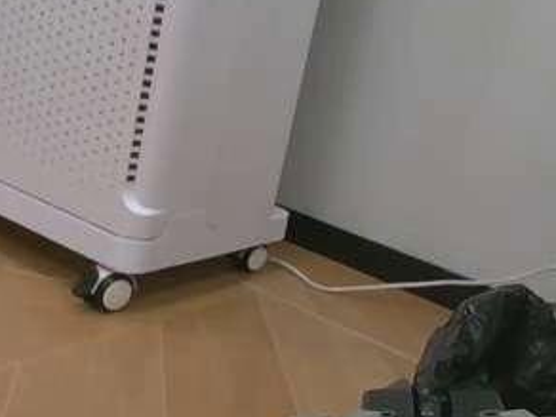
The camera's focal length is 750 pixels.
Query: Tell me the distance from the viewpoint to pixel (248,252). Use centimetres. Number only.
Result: 115.7
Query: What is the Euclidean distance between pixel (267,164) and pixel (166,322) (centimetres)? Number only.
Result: 26.9
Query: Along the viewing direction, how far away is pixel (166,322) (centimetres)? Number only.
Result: 95.6
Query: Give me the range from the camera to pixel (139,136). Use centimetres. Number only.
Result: 89.5
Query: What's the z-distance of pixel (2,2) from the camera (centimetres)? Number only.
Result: 99.0
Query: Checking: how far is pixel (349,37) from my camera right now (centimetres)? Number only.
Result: 125.9
